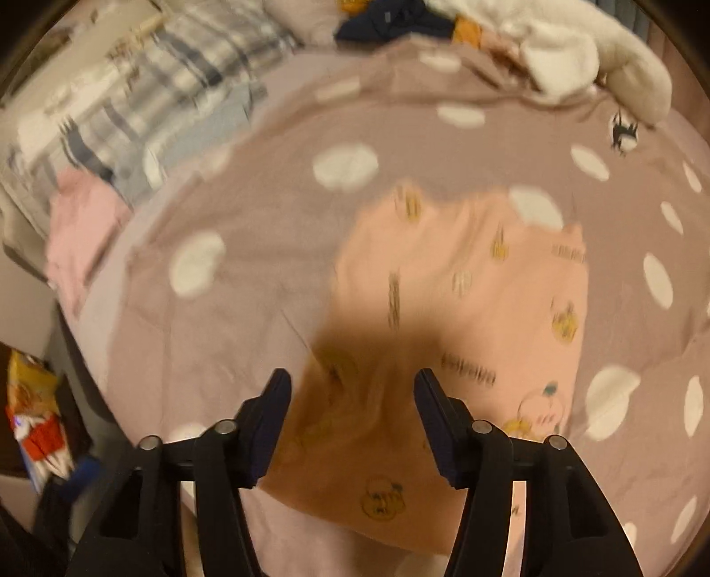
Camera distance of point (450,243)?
16.4 cm.

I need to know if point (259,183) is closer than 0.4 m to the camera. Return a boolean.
True

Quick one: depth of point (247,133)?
31.4 cm.

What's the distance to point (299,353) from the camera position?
18.2 cm.

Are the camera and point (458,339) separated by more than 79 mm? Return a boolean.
True

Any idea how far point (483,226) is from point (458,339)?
8.8 cm.

